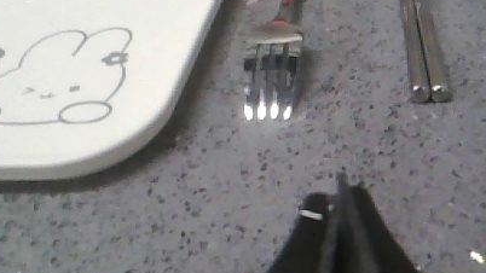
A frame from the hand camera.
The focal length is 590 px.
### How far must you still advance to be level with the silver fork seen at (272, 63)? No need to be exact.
About 13 cm.

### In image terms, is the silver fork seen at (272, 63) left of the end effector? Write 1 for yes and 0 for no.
1

